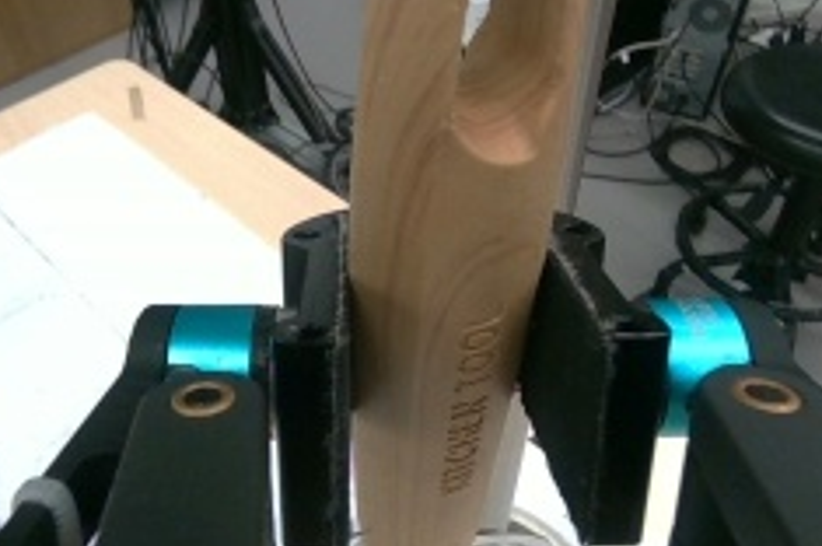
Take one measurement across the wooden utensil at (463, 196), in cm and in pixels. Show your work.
Real span ≈ 2.2 cm
Opposite edges: (353, 187), (555, 204)
Span in pixels = √((555 - 353)² + (204 - 187)²) = 203 px
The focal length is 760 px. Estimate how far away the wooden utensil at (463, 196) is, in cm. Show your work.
Distance = focal length × real span / span in pixels = 760 × 2.2 / 203 = 8.2 cm
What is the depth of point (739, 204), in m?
1.508
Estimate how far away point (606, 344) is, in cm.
7.5
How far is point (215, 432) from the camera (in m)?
0.065
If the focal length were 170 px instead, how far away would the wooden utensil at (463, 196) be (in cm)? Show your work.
Distance = focal length × real span / span in pixels = 170 × 2.2 / 203 = 1.8 cm
